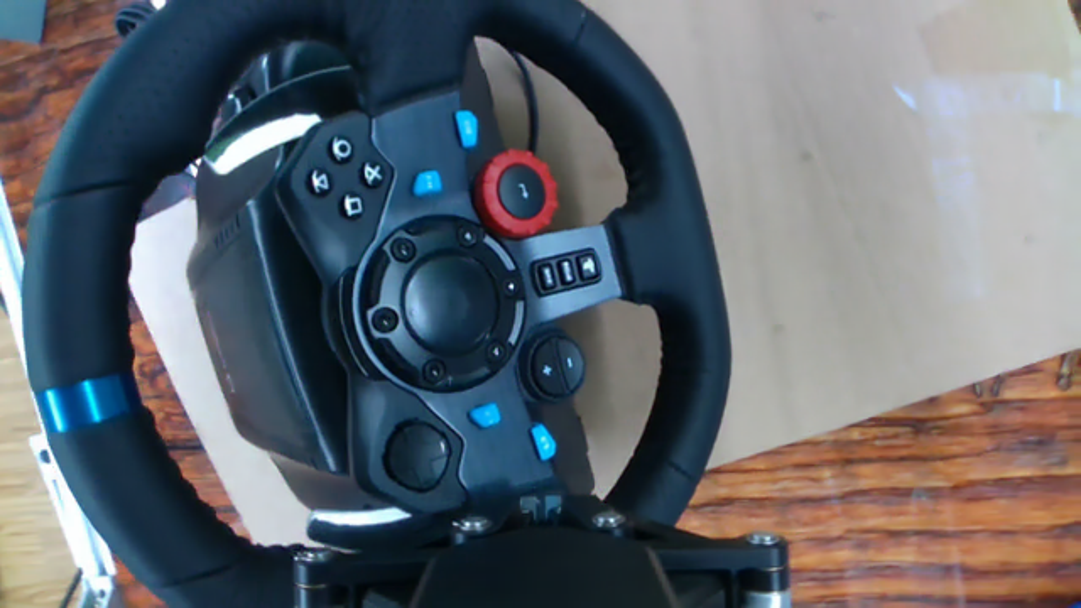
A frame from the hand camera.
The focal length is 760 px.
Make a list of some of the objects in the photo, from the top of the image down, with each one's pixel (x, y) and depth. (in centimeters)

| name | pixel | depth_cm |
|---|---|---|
| black steering wheel | [151, 112] | 23.7 |
| brown cardboard sheet | [892, 186] | 40.4 |

